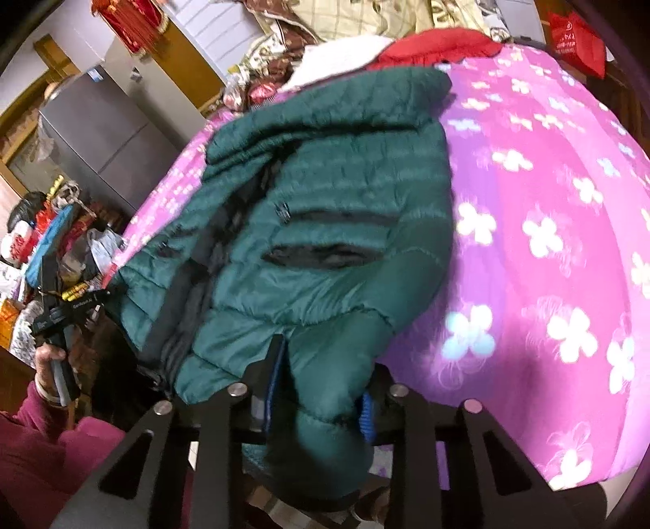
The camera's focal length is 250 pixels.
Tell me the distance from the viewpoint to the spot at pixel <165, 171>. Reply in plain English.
Looks like 1407 millimetres.
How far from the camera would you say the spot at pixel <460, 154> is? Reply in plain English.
Maybe 209 millimetres.
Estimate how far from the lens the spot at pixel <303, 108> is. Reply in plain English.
That's 288 millimetres.
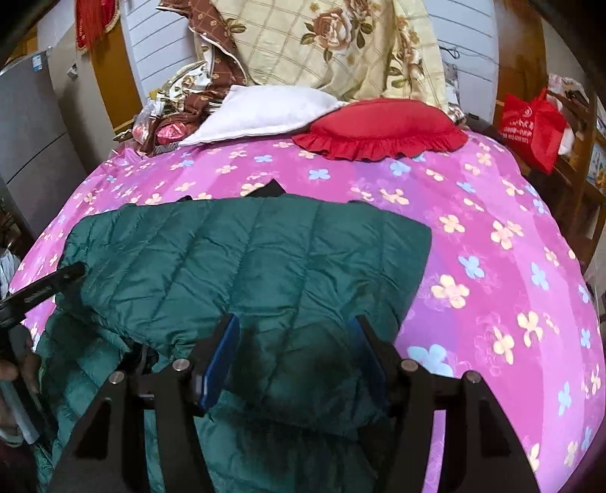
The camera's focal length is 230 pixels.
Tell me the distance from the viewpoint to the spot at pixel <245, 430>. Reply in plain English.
Looks like 120 millimetres.
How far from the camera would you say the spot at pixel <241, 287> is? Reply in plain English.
Maybe 155 millimetres.
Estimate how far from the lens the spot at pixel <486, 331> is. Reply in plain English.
That's 157 millimetres.
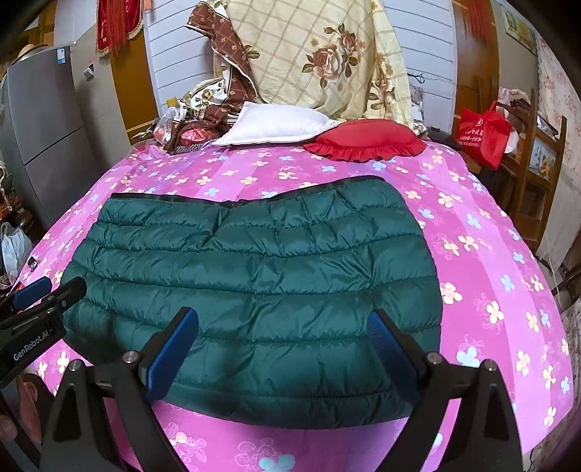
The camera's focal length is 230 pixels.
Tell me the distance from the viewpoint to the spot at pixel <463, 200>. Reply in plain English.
Looks like 433 millimetres.
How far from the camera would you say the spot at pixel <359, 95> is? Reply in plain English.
Maybe 849 millimetres.
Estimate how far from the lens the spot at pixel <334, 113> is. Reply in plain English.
That's 955 millimetres.
